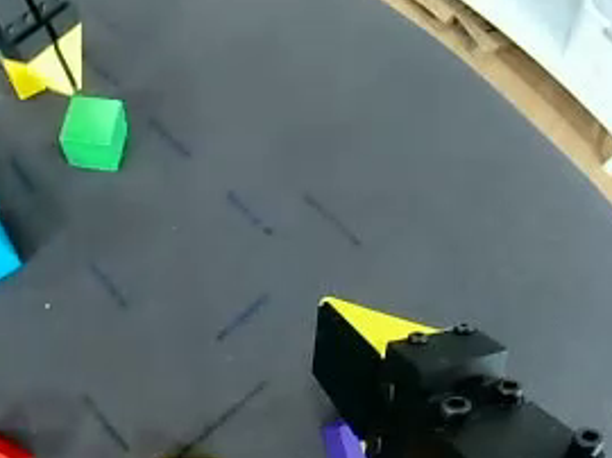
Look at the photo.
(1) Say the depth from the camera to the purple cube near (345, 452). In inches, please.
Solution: Looks like 7.9 inches.
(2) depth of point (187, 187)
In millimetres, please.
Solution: Looks like 264 millimetres.
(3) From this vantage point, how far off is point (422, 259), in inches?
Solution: It's 11.0 inches away.
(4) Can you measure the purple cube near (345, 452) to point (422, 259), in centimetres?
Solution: Just about 12.2 centimetres.
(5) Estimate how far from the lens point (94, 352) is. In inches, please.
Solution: Close to 8.6 inches.
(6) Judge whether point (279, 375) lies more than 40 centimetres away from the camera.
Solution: No
